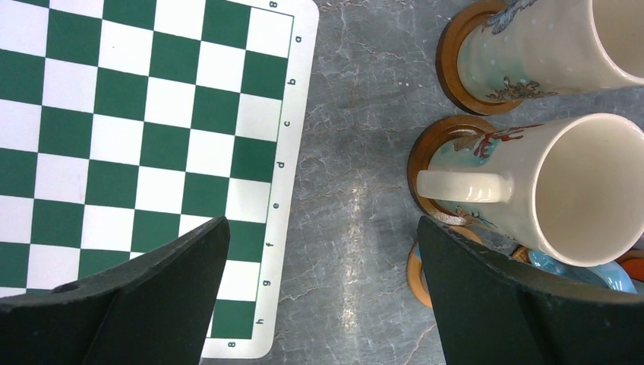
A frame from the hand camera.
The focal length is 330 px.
How far does the TCP still need to travel forward to reach the level of the cup near (553, 47)?
a) 69 mm
b) 115 mm
-> b
what sideways move puts the gripper in line with the tall cream mug near (564, 198)?
a) right: 185 mm
b) left: 185 mm
-> a
gripper to the cup near (553, 47): go left or go right?
a) left
b) right
-> b
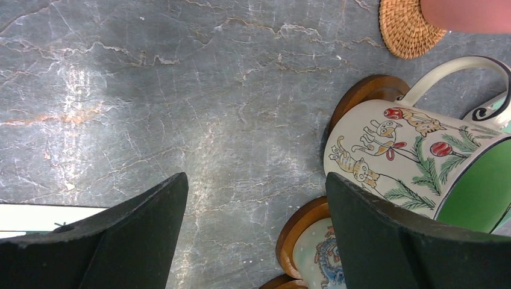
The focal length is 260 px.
How far does the TCP still need to travel forward to reach the level of the green-inside cup near (474, 209), in millimetres?
-> 12 mm
what sideways move puts the gripper in line with the green-inside cup near (474, 209)?
a) left: 176 mm
b) right: 176 mm
-> b
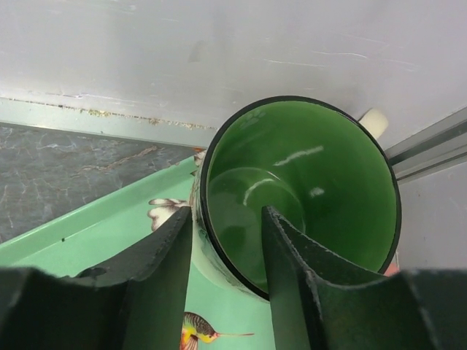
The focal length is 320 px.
How far does the TCP still need to travel forward to reach the level of the green-lined mug near (294, 158)?
a) 23 mm
b) 49 mm
-> b
what sideways move puts the gripper in line with the green-lined mug near (294, 158)?
a) left: 41 mm
b) right: 41 mm
-> b
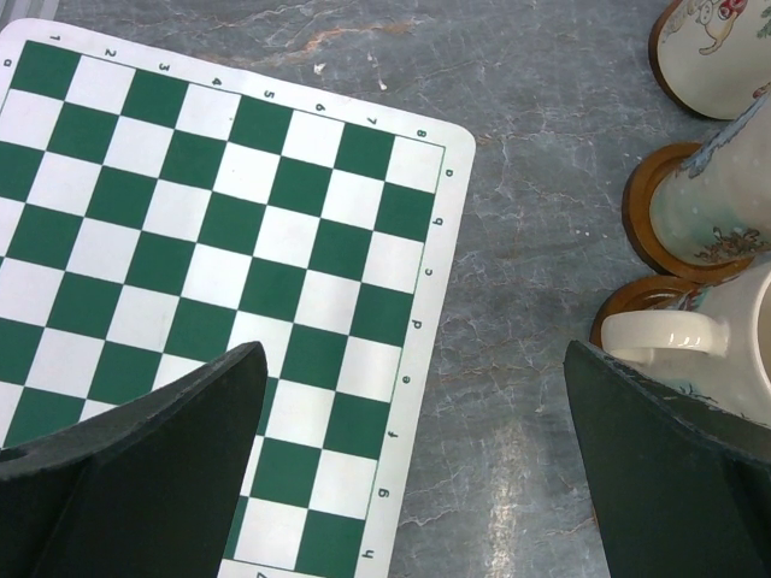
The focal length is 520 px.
How far does the TCP still need to travel forward to reach the level of the brown wooden coaster near (659, 75)?
a) 33 mm
b) 69 mm
c) 306 mm
d) 146 mm
-> c
what sideways move puts the gripper in line with the brown wooden coaster near (659, 75)?
a) right: 189 mm
b) left: 189 mm
-> a
